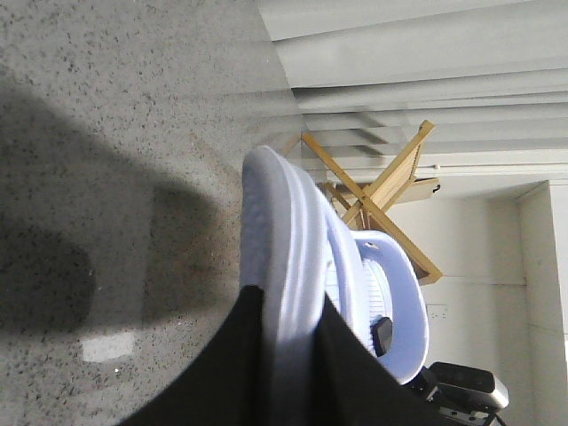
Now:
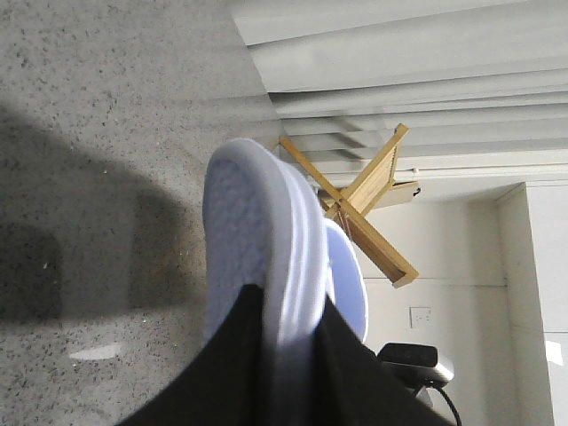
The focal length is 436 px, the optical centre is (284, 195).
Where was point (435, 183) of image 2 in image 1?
[455, 180]
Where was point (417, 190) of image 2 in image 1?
[437, 186]
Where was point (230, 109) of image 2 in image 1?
[257, 107]
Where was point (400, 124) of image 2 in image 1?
[426, 121]
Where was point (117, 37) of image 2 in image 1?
[156, 38]
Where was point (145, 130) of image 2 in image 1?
[181, 132]
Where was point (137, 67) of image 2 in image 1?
[173, 68]
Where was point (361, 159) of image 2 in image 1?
[382, 155]
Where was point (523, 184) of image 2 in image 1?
[546, 182]
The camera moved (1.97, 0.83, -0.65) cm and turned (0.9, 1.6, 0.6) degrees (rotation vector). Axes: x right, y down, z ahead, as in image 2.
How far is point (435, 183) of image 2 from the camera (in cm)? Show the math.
In image 1: (455, 180)
Lens distortion: small
With the camera's turn undone = (455, 180) rotated by (-0.9, -1.6, -0.6) degrees = (441, 185)
Shift in x = 441 − 435 = 6 px, too small to triangulate
Depth ≈ 165.2 cm
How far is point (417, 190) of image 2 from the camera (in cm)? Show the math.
In image 1: (437, 186)
Lens distortion: small
With the camera's turn undone = (437, 186) rotated by (-0.9, -1.6, -0.6) degrees = (423, 191)
Shift in x = 423 − 417 = 6 px, too small to triangulate
Depth ≈ 175.8 cm
